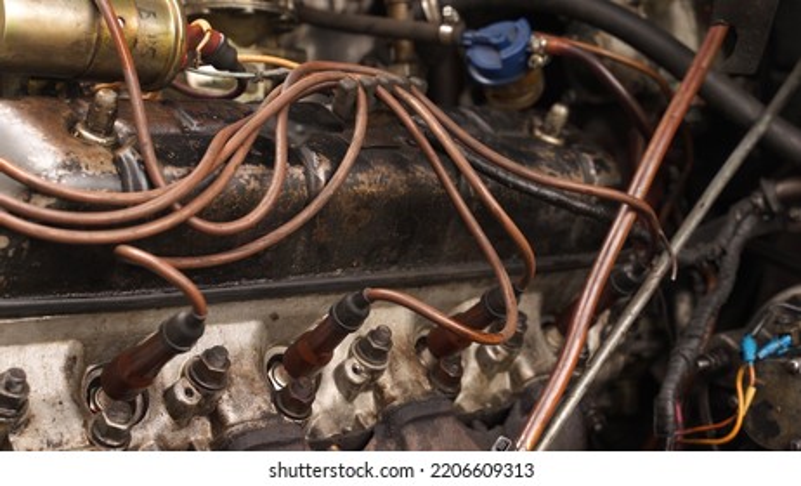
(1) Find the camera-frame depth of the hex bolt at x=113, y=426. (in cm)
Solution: Estimated at 111.0 cm.
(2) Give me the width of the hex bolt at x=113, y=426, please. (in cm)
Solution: Roughly 2.8 cm.
